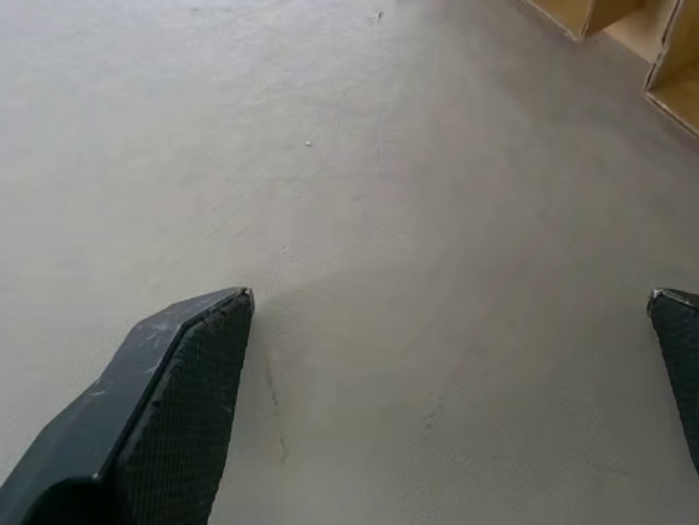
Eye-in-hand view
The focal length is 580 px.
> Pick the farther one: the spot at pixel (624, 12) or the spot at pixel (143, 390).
The spot at pixel (624, 12)
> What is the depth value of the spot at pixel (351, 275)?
0.11 meters
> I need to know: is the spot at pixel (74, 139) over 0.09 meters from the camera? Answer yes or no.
Yes
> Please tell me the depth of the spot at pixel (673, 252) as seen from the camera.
0.11 meters
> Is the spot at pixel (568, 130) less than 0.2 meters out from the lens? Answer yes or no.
Yes
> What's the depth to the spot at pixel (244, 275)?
0.11 meters
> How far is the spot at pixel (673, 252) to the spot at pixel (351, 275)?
0.06 meters
